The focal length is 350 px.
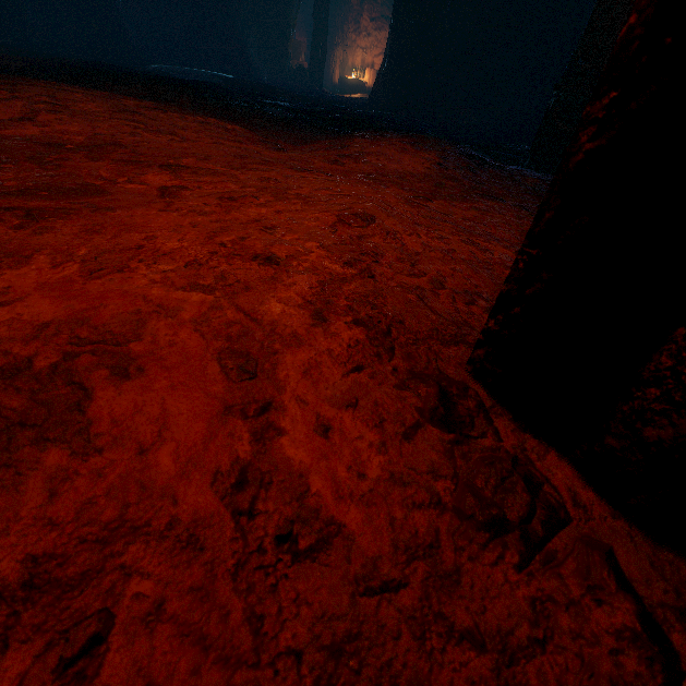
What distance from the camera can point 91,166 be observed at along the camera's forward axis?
62.2 inches

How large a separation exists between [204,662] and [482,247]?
160 cm

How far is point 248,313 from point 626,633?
2.56 feet

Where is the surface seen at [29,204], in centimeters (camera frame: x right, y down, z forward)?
(-104, -46, 117)

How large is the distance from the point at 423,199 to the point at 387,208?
0.61 metres

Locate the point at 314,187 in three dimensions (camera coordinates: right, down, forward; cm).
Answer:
(-14, -78, 175)

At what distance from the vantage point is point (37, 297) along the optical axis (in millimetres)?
712

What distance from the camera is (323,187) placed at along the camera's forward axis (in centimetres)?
175

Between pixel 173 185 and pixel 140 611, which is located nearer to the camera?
pixel 140 611

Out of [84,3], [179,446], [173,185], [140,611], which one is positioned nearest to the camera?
[140,611]

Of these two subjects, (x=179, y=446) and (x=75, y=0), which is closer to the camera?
(x=179, y=446)

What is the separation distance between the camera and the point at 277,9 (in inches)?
432

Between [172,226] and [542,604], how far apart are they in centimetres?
128

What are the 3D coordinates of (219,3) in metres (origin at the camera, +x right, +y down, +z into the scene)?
(-3.27, -9.00, 9.31)

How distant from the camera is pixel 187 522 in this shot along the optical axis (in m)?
0.45

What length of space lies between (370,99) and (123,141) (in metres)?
8.64

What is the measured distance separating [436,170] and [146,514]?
2.91 meters

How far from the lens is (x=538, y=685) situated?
38 centimetres

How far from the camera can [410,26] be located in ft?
23.7

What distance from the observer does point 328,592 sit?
15.9 inches

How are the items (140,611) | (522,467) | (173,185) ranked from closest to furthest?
(140,611), (522,467), (173,185)

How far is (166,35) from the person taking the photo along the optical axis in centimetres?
969

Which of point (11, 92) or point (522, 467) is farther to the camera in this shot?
point (11, 92)
